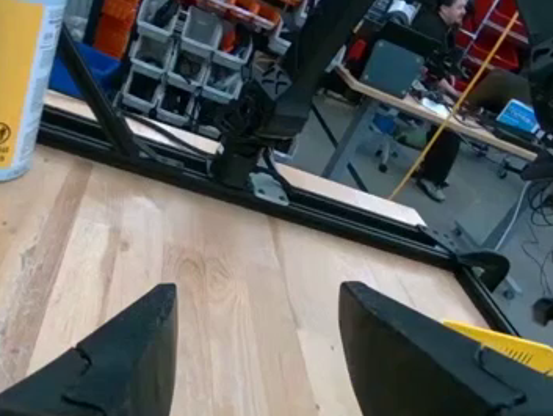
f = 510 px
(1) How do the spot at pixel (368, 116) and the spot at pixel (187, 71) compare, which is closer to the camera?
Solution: spot at pixel (187, 71)
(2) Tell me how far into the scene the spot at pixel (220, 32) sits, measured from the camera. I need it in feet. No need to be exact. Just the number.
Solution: 7
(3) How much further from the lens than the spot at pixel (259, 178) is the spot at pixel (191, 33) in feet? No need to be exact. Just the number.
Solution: 5
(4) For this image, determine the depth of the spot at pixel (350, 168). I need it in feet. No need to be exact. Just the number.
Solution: 11
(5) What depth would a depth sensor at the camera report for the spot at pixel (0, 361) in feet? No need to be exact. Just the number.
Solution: 1
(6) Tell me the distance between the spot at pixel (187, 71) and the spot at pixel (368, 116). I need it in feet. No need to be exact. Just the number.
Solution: 3
